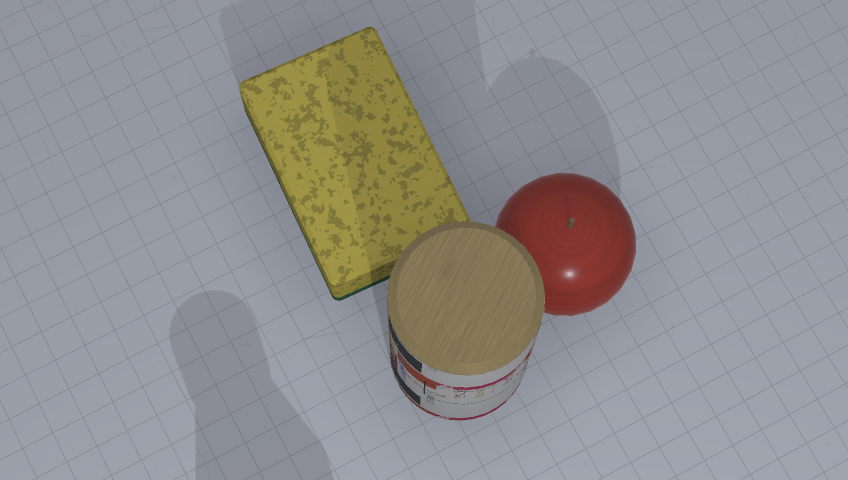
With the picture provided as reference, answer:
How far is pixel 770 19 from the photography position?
87.7cm

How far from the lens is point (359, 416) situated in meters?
0.820

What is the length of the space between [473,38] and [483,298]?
8.09 inches

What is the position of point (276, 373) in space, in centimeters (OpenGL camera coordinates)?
(-7.1, -6.4, -82.6)

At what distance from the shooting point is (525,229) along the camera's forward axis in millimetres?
786

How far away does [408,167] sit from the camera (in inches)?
32.23

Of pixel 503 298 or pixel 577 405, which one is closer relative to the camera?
pixel 503 298

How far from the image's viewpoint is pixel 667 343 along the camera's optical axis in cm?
83.1

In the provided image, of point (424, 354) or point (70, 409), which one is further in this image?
point (70, 409)

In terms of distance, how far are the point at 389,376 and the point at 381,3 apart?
0.636 feet

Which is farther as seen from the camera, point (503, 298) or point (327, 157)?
point (327, 157)

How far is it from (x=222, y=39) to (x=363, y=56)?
0.273 ft

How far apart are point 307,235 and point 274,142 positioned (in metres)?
0.048

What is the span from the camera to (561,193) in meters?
0.789

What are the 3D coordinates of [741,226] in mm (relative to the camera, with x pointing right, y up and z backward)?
(157, 7, -847)

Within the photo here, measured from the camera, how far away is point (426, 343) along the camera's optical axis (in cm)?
70.6

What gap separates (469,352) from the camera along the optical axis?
2.312ft
